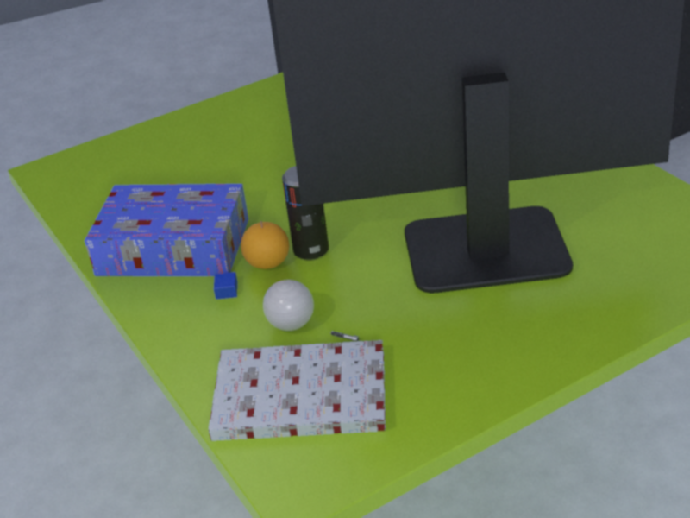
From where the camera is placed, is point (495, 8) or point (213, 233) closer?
point (495, 8)

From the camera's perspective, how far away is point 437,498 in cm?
197.5

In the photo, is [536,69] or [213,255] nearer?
[536,69]

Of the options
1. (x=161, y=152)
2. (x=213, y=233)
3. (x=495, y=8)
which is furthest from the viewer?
(x=161, y=152)

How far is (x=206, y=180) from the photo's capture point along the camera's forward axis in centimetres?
176.2

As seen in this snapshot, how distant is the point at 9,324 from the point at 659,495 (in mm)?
1490

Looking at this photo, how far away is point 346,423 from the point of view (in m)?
1.262

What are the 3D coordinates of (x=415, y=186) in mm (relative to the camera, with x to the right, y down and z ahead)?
(95, -99, 1458)

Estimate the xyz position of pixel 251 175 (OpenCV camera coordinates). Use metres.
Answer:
(-0.153, -0.136, 1.760)

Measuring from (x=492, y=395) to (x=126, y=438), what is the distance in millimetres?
1090

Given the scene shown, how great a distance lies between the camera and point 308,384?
4.327 ft

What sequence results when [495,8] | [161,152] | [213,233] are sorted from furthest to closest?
[161,152] → [213,233] → [495,8]

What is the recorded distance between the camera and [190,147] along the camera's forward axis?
1854mm

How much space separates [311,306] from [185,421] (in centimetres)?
22.0

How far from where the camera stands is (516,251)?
4.956ft

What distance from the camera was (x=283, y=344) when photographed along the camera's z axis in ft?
4.634

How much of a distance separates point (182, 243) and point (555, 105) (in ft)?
1.786

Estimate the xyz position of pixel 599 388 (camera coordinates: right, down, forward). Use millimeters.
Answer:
(510, 261, 2163)

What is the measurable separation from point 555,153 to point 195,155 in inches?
25.98

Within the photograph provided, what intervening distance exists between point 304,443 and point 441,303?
0.300m

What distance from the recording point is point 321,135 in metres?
1.402

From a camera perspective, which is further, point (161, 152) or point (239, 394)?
point (161, 152)

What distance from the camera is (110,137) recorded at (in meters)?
1.908
